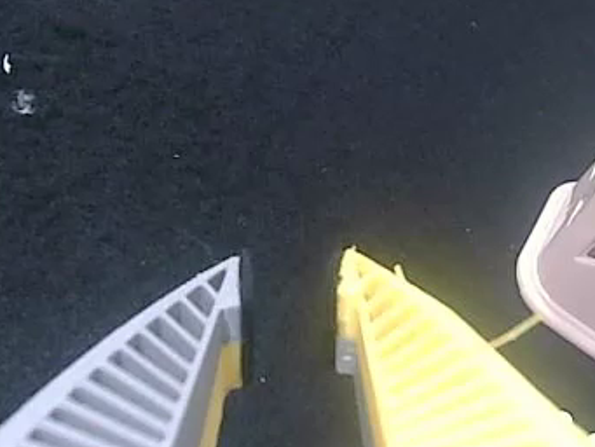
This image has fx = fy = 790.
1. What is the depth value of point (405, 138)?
Maybe 289 mm.
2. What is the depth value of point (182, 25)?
Maybe 288 mm.
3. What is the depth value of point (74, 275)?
Maybe 219 mm.
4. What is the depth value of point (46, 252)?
Maybe 221 mm.
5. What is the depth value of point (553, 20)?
Maybe 367 mm.
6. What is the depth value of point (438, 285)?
Maybe 255 mm.
